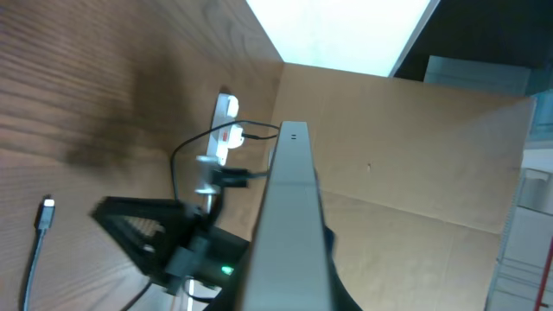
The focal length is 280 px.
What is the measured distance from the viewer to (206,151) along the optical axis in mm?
589

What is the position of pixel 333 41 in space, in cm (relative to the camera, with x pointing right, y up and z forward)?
(14.2, 29.5, 71.8)

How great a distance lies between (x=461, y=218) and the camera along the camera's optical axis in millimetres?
860

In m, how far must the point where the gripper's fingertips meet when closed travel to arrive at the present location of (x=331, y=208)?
0.91

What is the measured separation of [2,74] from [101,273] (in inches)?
10.65

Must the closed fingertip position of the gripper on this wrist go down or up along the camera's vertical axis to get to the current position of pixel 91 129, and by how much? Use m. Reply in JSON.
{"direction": "up", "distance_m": 0.064}

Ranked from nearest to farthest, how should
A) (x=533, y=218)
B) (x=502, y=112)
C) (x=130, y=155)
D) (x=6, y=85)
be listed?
1. (x=6, y=85)
2. (x=130, y=155)
3. (x=502, y=112)
4. (x=533, y=218)

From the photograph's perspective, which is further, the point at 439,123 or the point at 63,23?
the point at 439,123

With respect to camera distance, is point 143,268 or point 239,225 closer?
point 143,268

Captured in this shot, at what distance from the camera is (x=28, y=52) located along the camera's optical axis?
0.774 ft

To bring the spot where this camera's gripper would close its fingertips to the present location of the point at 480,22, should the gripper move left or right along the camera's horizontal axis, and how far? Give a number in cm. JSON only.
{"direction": "right", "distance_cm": 47.5}

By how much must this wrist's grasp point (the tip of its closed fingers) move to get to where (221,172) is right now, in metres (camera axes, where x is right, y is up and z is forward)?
(-0.057, 0.017, 0.190)

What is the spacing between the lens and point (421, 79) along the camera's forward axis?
2.985ft

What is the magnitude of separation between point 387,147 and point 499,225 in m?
0.40

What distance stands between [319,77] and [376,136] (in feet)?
0.93

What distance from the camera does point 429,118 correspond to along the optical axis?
2.894ft

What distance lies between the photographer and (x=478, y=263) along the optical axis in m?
0.85

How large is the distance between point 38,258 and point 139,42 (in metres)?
0.27

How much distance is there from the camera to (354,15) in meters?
0.56

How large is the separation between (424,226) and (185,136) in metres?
0.79

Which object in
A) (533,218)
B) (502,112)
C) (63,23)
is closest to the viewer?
(63,23)

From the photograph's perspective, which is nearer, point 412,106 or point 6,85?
point 6,85

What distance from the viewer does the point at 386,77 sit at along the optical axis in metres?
0.92

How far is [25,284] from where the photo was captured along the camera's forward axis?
0.913 feet

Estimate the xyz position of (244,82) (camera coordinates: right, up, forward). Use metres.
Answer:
(-0.086, 0.184, 0.705)

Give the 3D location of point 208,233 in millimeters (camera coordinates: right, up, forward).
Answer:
(-69, -77, 279)

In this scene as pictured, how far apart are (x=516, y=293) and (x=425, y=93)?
9.309 ft
